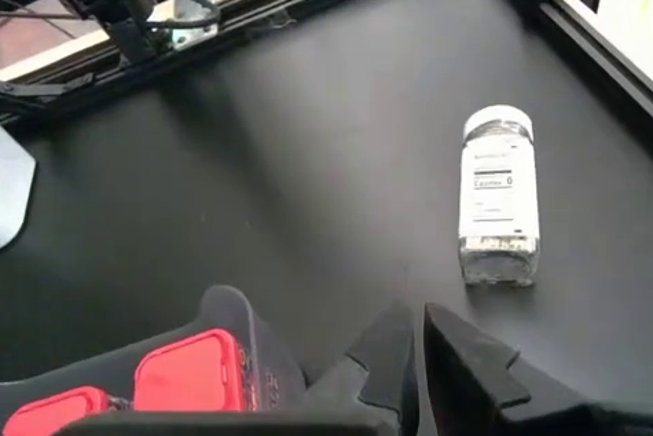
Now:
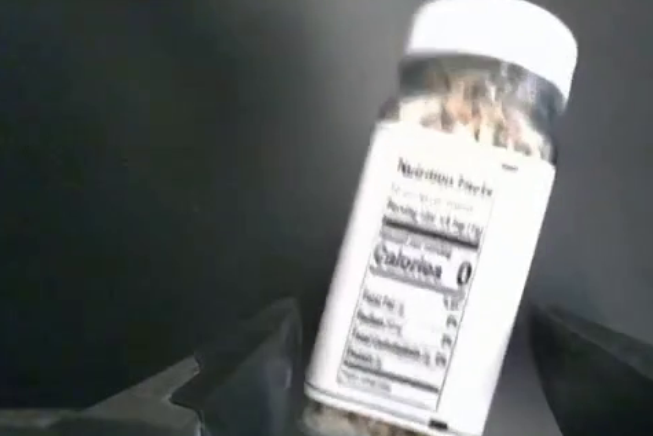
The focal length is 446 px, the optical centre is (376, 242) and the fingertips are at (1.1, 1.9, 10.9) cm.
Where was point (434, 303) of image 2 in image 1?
[502, 192]
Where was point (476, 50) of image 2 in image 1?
[490, 120]
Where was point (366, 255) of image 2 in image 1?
[471, 185]
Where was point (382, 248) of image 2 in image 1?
[477, 181]
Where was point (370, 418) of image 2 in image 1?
[489, 236]
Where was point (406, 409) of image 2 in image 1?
[502, 229]
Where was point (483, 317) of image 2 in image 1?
[522, 191]
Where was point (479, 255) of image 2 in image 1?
[512, 173]
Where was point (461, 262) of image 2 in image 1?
[507, 177]
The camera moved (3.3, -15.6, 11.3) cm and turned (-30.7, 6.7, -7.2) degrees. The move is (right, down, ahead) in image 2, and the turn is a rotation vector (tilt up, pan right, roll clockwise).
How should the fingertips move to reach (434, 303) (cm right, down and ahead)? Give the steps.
In image 1: (502, 192)
Lens distortion: small
Without the rotation = (502, 192) rotated by (30.7, -6.7, 7.2) degrees = (492, -70)
Parallax in y = -70 - 303 = -373 px
Pixels from centre = -70 - 242 = -312 px
Depth = (focal length * move down - pixels from centre * move ahead) / parallax = (446 * (-15.6) - (-312) * 11.3) / (-373) = (-6957.6 - (-3525.6)) / (-373) = -3432 / (-373) = 9.2 cm
Right of the camera = (x - centre x) * depth / focal length = (434 - 376) * 9.2 / 446 = 1.2 cm
Down from the camera = (y - centre y) * depth / focal length = (303 - 242) * 9.2 / 446 = 1.3 cm
From the fingertips = (right, down, depth) - fingertips = (1.2, 1.3, 9.2) - (1.1, 1.9, 10.9) = (0.1, -0.6, -1.7) cm
Between the fingers? maybe
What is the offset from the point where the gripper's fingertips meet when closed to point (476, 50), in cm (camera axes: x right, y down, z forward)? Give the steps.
In image 1: (490, 120)
Lens distortion: small
Without the rotation = (490, 120) rotated by (30.7, -6.7, 7.2) degrees = (503, -188)
Parallax in y = -188 - 50 = -238 px
Pixels from centre = -188 - 242 = -430 px
Depth = (focal length * move down - pixels from centre * move ahead) / parallax = (446 * (-15.6) - (-430) * 11.3) / (-238) = (-6957.6 - (-4859)) / (-238) = -2098.6 / (-238) = 8.8 cm
Right of the camera = (x - centre x) * depth / focal length = (476 - 376) * 8.8 / 446 = 2.0 cm
Down from the camera = (y - centre y) * depth / focal length = (50 - 242) * 8.8 / 446 = -3.8 cm
From the fingertips = (right, down, depth) - fingertips = (2.0, -3.8, 8.8) - (1.1, 1.9, 10.9) = (0.9, -5.7, -2.1) cm
Between the fingers? no
